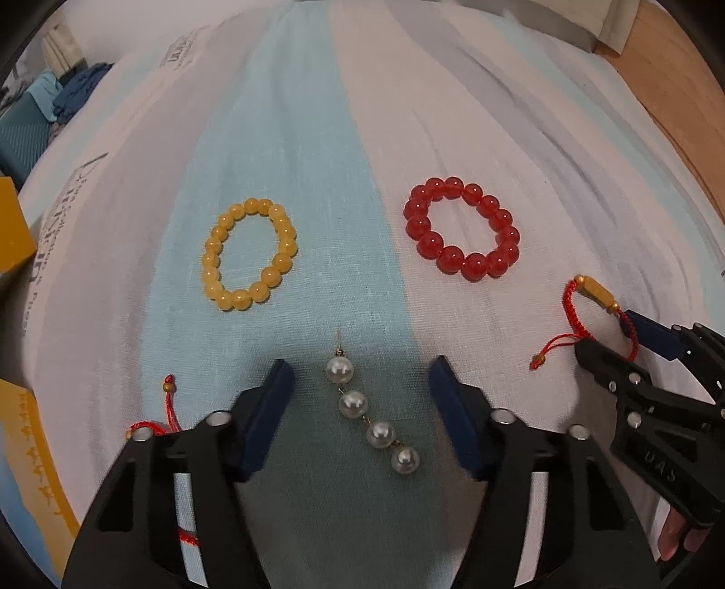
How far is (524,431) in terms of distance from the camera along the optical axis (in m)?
0.066

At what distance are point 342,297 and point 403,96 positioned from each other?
0.735 feet

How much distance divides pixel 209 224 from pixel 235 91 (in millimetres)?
222

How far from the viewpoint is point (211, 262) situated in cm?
13.7

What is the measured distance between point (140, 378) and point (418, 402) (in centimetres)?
14.3

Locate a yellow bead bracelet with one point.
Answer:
[250, 255]

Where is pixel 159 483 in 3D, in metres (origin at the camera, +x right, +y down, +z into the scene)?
(-0.056, 0.051, 0.049)

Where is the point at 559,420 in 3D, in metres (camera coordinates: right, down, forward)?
(0.102, 0.063, 0.106)

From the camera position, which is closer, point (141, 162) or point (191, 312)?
point (191, 312)

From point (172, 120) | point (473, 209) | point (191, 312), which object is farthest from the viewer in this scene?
point (172, 120)

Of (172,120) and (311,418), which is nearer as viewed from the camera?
(311,418)

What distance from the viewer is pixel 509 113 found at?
0.224m

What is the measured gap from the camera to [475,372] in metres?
0.117

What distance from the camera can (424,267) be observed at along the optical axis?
0.140 metres

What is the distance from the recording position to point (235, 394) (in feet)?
0.366

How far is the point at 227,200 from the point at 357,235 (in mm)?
90

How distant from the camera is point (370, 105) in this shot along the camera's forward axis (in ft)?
0.694

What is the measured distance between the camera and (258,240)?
0.146 m

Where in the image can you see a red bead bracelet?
(462,229)

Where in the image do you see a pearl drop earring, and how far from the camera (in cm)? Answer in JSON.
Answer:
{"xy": [380, 434], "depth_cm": 10.4}
